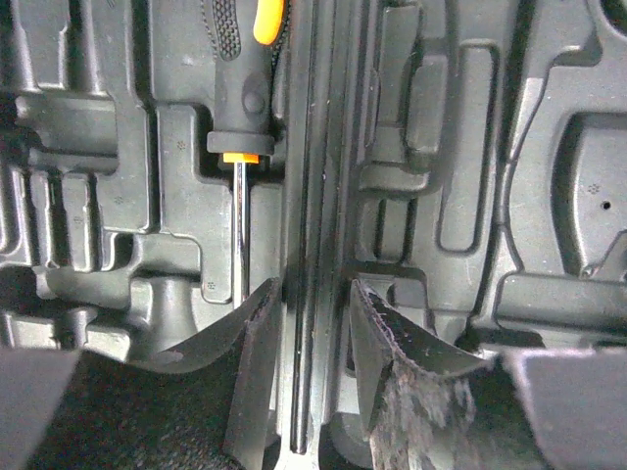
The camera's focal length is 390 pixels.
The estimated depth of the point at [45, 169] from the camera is 164 mm.
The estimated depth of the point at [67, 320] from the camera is 180 mm.
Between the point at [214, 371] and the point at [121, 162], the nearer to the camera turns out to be the point at [214, 371].
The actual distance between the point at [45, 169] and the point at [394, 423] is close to 176 mm.
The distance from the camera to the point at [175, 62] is 149 mm.
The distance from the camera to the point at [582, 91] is 131 mm.
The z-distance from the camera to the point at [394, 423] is 63 mm.
